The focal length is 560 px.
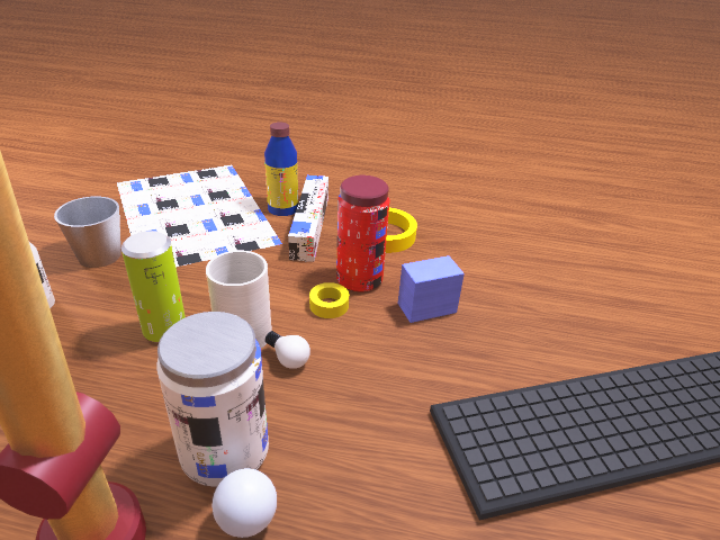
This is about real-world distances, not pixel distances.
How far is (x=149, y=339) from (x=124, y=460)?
167 millimetres

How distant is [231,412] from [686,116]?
4.673ft

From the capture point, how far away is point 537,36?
6.635 feet

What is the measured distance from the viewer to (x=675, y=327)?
750mm

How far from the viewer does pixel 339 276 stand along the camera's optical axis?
0.781 meters

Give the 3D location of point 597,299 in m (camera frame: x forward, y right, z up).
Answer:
(0.792, 0.338, -0.042)

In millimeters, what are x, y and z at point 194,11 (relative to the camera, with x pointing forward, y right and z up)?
(2101, -625, 972)

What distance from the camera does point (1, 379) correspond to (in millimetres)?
326

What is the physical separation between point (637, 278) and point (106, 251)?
77.9 centimetres

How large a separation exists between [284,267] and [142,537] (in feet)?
1.385

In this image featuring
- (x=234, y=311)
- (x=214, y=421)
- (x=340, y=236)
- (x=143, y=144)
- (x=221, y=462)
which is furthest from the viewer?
(x=143, y=144)

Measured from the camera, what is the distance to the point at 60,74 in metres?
1.463

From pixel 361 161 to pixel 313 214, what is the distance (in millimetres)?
302

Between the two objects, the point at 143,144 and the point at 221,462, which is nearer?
the point at 221,462

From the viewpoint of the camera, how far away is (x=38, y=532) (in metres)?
0.457

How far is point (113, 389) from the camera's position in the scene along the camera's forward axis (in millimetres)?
623

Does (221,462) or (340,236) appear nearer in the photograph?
(221,462)

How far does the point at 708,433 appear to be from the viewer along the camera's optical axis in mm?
588

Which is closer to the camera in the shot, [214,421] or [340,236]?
[214,421]

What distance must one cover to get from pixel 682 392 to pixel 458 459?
11.23 inches

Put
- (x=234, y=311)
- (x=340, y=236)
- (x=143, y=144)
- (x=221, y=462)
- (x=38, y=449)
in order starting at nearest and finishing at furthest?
1. (x=38, y=449)
2. (x=221, y=462)
3. (x=234, y=311)
4. (x=340, y=236)
5. (x=143, y=144)

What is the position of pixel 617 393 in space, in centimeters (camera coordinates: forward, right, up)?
(62.9, 29.0, -13.9)

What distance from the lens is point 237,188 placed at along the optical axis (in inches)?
39.71
